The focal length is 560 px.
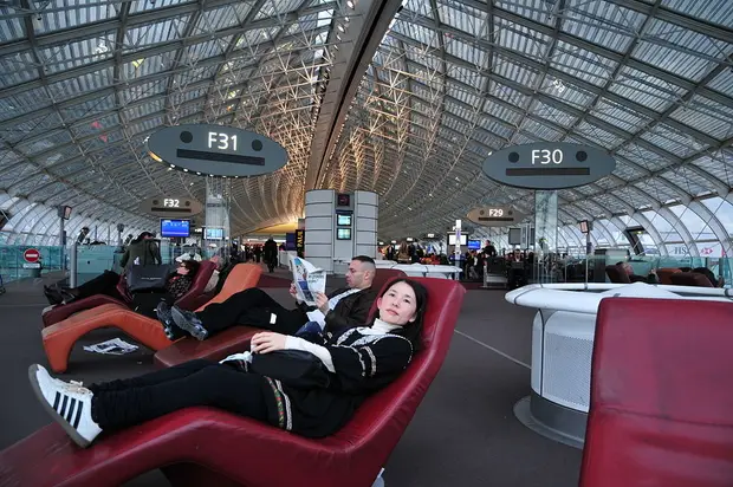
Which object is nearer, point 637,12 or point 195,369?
point 195,369

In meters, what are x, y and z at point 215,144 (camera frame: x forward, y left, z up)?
(9.91, 2.69, 1.76)

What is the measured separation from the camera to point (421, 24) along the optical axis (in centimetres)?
2055

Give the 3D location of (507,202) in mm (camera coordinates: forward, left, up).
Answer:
(46062, -11714, 3382)

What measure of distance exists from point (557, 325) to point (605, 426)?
2144 mm

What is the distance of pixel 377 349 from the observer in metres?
2.38

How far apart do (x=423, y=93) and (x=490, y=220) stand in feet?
26.3

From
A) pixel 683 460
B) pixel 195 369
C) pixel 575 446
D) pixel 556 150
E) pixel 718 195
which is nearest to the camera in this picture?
pixel 683 460

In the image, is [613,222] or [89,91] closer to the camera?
[89,91]

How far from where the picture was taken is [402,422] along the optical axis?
233cm

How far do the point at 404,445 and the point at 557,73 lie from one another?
21.1 m

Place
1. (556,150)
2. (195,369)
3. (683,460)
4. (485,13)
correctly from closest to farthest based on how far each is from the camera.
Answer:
(683,460) < (195,369) < (556,150) < (485,13)

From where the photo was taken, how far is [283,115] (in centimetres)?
3925

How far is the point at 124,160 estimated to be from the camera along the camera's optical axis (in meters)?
34.8

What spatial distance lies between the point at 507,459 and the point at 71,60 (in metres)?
18.8

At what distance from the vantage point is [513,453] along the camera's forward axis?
3168 millimetres

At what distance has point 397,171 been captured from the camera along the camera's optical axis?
157ft

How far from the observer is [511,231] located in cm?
2608

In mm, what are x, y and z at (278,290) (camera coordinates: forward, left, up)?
(16156, 2561, -1358)

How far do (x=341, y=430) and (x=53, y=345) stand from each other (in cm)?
387

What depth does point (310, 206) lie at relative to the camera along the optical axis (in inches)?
843

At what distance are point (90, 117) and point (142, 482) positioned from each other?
86.5 feet

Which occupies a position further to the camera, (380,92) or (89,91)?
(380,92)
